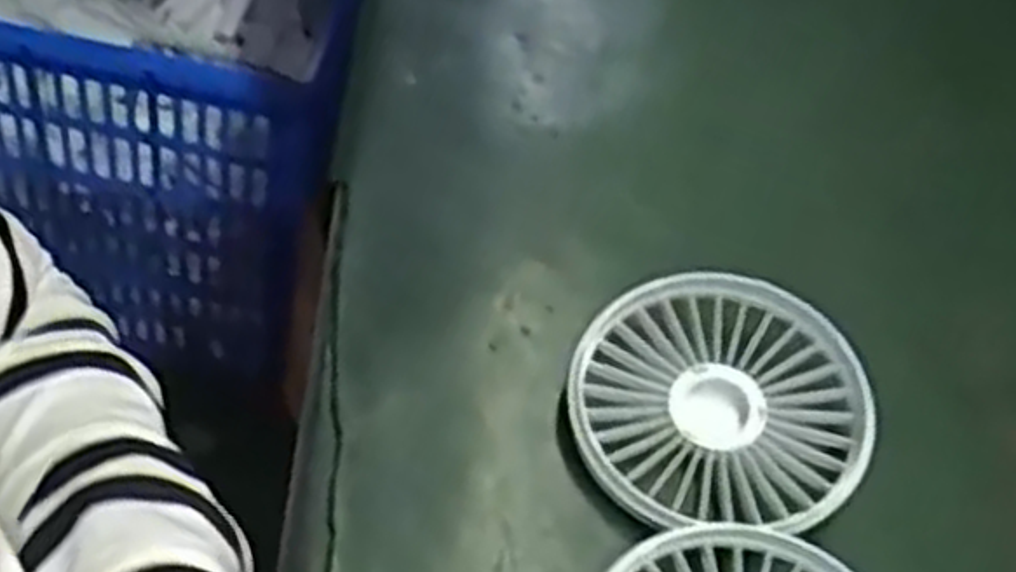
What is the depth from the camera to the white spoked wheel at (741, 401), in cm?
37.2
